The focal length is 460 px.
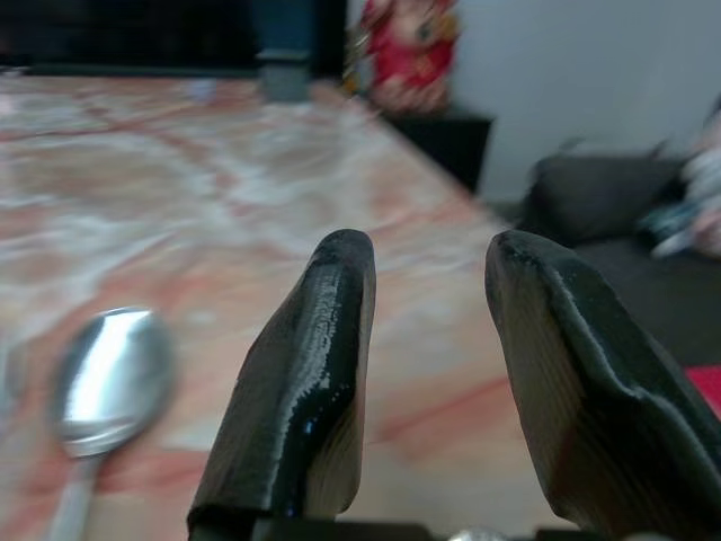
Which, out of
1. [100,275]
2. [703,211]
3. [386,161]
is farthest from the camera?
[703,211]

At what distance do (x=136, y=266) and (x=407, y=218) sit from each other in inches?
7.60

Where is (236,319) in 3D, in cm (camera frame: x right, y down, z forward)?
(-6.3, 2.7, 22.9)

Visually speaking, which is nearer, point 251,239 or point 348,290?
point 348,290

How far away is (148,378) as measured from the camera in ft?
0.579

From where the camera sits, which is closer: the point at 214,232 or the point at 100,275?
the point at 100,275

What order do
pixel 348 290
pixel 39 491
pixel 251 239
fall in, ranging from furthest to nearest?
1. pixel 251 239
2. pixel 39 491
3. pixel 348 290

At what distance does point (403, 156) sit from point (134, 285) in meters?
0.331

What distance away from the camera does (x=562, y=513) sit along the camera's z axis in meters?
0.073

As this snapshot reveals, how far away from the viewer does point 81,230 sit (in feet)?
0.968

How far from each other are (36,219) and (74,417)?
20.8cm

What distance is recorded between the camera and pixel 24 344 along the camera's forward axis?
199 millimetres

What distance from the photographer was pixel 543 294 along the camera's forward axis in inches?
2.72

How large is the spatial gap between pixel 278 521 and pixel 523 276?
0.053m

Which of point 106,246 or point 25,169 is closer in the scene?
point 106,246

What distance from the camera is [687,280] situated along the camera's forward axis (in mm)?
815

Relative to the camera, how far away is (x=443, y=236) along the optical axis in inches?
13.10

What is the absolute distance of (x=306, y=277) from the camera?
73mm

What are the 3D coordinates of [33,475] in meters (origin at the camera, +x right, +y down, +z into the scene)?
(-0.107, 0.068, 0.148)

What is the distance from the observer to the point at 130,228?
0.997 feet

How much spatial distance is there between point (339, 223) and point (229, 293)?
0.373 feet

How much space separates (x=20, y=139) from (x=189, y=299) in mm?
353

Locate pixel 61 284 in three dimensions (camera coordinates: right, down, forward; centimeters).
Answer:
(-16.1, 1.0, 24.2)
